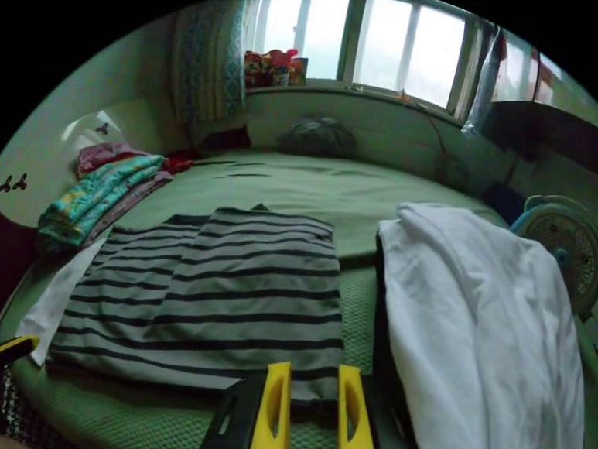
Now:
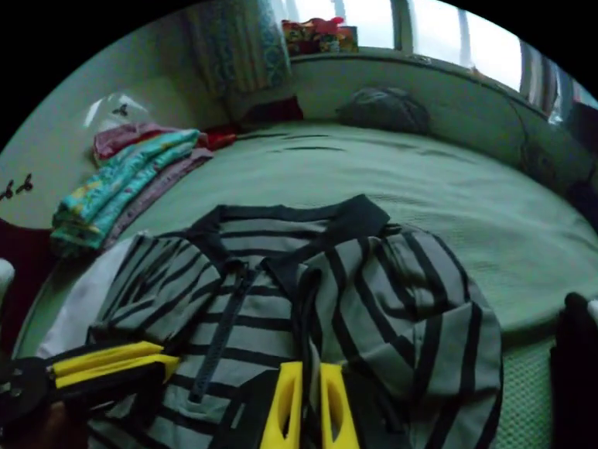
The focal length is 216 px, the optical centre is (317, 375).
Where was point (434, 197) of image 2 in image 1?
[322, 202]
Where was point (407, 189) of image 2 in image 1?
[303, 199]
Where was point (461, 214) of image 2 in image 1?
[337, 209]
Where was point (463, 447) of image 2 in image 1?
[294, 306]
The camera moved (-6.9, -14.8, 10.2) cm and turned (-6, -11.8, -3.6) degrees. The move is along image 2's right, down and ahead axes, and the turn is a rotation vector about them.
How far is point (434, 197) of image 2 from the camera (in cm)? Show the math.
Match in image 1: (322, 202)
Lens distortion: too large to triangulate
Depth by eye ≈ 24.2 cm
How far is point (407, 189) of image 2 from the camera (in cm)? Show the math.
Match in image 1: (303, 199)
Lens distortion: too large to triangulate
Depth by eye ≈ 25.2 cm
